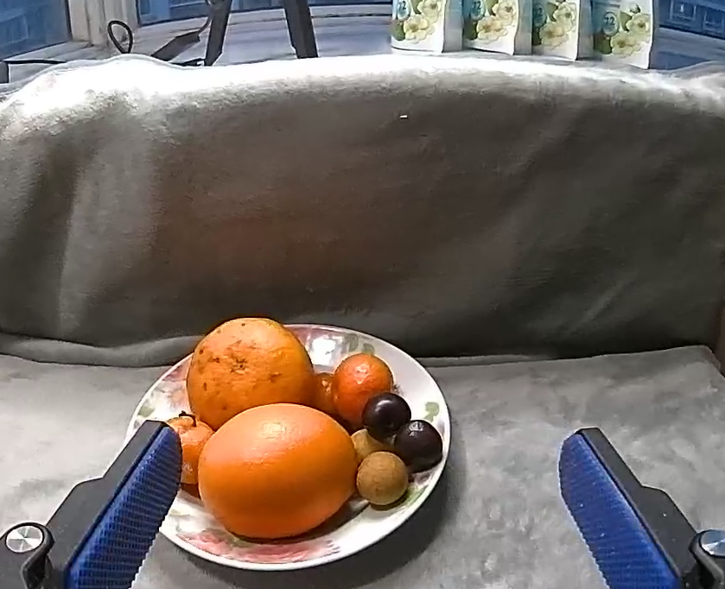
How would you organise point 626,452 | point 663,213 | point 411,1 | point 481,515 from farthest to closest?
point 411,1 > point 663,213 > point 626,452 > point 481,515

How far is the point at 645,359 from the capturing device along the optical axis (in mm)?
343

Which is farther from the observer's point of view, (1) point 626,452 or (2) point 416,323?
(2) point 416,323

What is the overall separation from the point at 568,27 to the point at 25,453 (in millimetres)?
542

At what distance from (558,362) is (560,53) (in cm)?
27.7

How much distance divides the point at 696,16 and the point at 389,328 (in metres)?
1.096

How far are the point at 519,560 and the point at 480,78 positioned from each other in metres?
0.257

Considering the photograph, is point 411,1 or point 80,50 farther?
point 80,50

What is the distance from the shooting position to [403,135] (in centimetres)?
29.0

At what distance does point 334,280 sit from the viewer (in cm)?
34.5

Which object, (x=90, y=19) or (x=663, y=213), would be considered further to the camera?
(x=90, y=19)

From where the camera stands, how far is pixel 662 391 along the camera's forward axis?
1.029ft

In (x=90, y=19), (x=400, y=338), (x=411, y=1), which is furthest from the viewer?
(x=90, y=19)

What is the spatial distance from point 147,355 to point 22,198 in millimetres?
149

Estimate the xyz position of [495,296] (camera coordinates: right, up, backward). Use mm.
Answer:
(87, -1, -342)

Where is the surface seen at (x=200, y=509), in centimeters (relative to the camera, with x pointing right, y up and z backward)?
(-8.4, -11.1, -24.9)

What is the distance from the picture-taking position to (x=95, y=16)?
883mm

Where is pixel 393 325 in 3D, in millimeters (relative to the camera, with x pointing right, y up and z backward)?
(21, -21, -360)

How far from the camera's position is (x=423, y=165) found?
0.299 m

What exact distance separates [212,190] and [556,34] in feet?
1.097

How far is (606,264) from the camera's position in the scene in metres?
0.325

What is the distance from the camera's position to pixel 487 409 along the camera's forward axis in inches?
12.55

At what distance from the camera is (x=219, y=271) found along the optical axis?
13.30 inches
